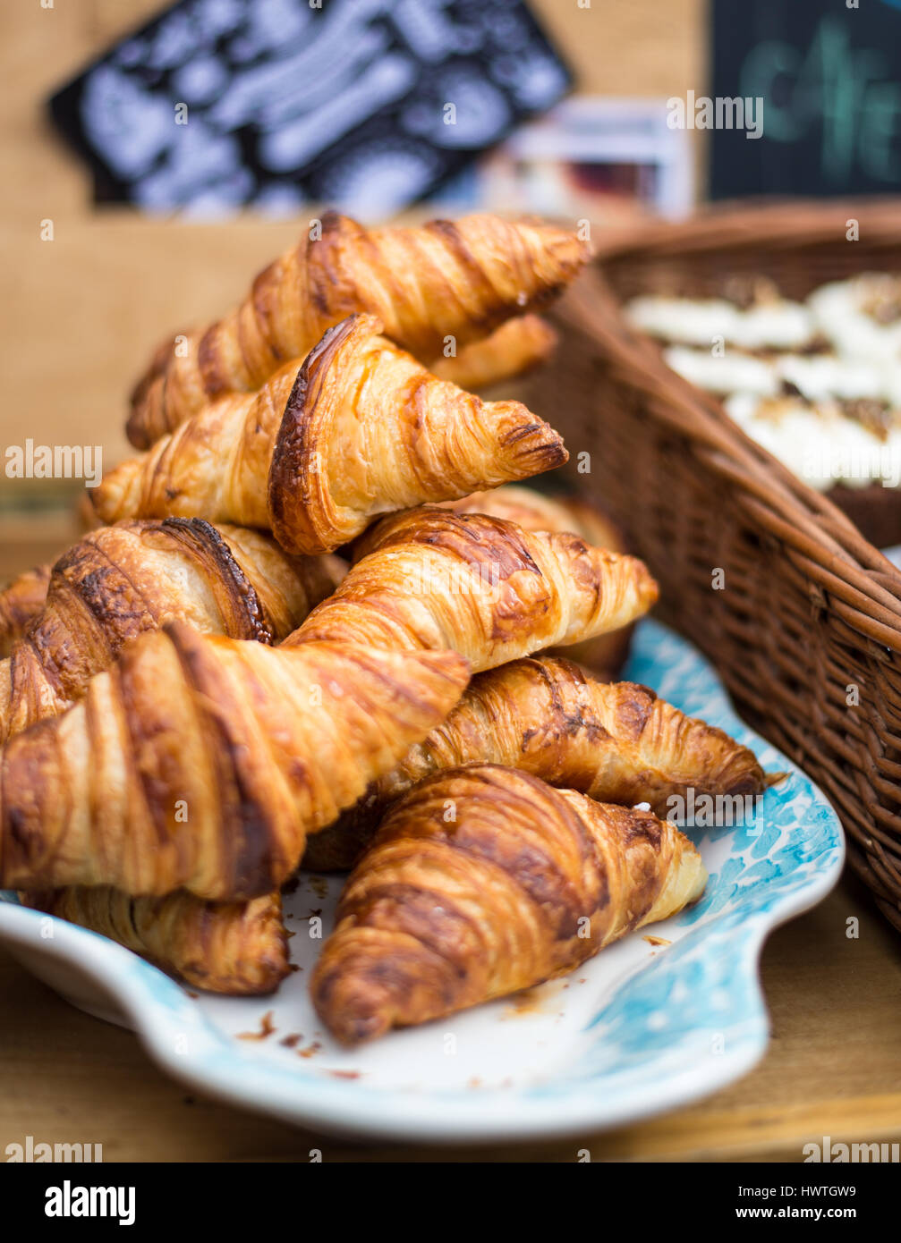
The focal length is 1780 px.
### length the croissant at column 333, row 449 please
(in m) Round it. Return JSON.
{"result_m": 0.14}

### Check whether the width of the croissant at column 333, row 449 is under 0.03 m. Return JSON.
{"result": false}

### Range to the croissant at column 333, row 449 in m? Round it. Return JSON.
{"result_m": 0.54}

